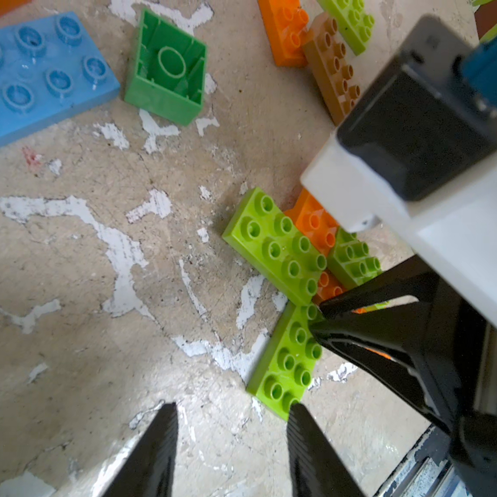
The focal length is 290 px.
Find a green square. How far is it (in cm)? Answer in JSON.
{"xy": [165, 84], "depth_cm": 13.4}
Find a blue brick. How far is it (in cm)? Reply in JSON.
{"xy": [3, 82], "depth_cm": 10.5}
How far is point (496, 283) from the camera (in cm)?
8.2
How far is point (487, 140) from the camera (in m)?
0.065
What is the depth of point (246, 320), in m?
0.167
